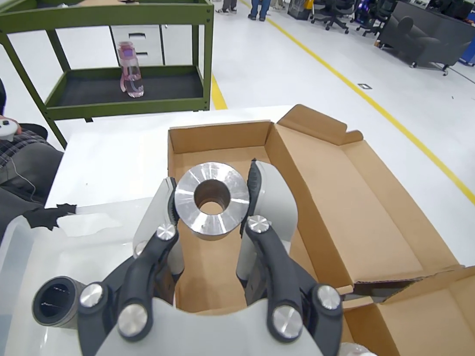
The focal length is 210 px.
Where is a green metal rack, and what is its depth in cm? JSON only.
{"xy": [89, 92], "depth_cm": 93.9}
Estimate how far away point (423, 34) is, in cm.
220.6
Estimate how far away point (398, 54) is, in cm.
271.4
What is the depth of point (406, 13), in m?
2.31
